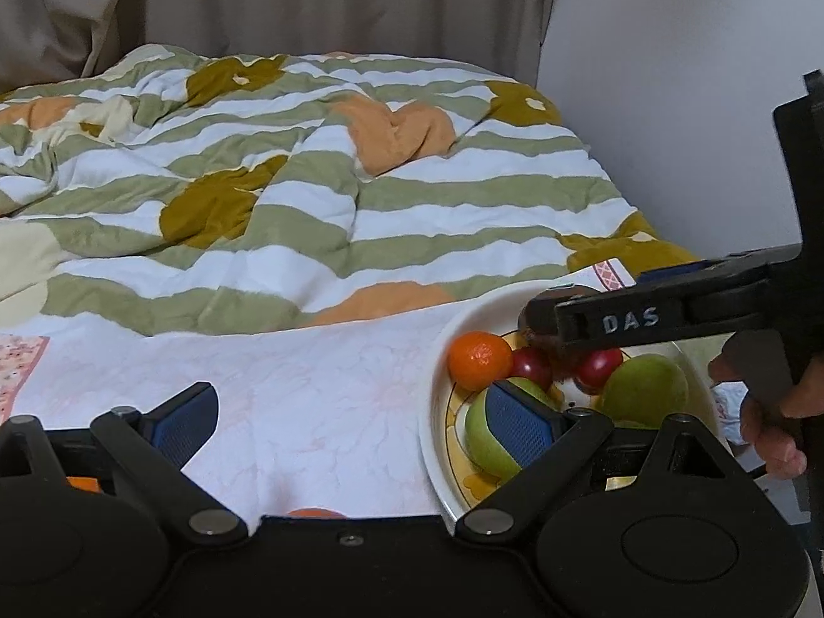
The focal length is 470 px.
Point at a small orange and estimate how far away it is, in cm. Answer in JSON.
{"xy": [477, 355], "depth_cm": 24.4}
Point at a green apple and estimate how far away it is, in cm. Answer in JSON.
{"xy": [648, 388], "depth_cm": 21.7}
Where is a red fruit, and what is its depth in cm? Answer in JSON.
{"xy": [530, 363], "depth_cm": 25.1}
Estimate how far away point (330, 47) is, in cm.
118.8
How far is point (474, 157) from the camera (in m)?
0.775
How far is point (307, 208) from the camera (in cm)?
60.7
